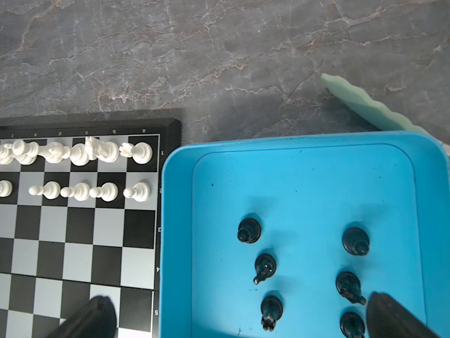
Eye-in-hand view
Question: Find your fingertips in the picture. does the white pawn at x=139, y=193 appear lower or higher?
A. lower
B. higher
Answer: B. higher

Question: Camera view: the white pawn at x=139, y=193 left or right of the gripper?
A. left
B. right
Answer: A. left

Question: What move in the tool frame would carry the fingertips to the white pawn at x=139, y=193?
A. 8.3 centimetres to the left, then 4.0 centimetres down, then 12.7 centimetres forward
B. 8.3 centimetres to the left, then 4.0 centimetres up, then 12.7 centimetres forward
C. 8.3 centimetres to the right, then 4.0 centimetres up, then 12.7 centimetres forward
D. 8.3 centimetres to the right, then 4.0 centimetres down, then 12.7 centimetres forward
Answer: A. 8.3 centimetres to the left, then 4.0 centimetres down, then 12.7 centimetres forward

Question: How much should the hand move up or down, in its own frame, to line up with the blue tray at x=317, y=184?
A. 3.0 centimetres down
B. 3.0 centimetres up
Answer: A. 3.0 centimetres down

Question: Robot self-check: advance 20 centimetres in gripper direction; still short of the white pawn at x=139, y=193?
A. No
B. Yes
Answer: A. No

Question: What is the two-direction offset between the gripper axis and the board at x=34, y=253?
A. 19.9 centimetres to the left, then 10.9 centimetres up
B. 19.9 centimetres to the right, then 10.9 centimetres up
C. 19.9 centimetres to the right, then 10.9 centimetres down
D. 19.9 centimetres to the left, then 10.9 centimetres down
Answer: D. 19.9 centimetres to the left, then 10.9 centimetres down

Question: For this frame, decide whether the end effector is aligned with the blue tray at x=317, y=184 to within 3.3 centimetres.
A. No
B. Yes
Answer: A. No

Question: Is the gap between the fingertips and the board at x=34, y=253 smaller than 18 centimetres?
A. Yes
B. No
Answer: B. No

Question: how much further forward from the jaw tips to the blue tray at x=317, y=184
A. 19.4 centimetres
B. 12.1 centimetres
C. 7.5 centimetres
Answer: B. 12.1 centimetres

